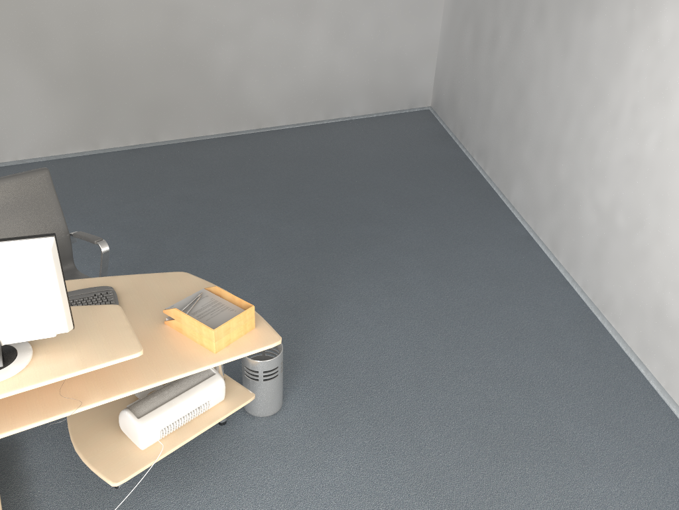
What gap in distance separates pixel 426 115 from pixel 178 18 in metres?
3.54

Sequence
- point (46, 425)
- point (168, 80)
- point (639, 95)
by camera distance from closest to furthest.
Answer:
point (46, 425) → point (639, 95) → point (168, 80)

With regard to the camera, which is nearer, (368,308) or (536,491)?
(536,491)

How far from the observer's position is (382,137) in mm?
7115

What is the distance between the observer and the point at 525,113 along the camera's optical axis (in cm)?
521

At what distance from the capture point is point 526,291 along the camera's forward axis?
4.24 metres

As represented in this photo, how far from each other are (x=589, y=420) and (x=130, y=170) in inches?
183

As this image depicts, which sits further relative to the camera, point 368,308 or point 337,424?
point 368,308

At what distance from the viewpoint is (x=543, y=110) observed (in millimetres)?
4861

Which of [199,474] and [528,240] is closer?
[199,474]

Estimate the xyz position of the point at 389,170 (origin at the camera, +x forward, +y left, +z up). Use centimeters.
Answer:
(617, -52, 88)

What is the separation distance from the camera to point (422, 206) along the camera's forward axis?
543 cm

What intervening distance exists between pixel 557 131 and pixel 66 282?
369cm

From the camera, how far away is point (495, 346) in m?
3.66

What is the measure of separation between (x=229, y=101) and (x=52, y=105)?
185 cm

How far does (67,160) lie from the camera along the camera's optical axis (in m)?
5.95

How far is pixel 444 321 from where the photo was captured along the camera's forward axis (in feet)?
12.6

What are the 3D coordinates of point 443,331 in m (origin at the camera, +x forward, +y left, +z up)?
(3.77, -0.67, -0.49)

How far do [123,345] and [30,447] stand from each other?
1.15 metres

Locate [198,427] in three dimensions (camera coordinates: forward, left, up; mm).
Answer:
(2583, 619, -756)

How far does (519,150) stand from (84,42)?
424 cm

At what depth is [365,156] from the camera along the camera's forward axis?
21.4 ft

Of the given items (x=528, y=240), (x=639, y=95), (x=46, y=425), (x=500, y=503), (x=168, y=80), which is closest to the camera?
(x=500, y=503)
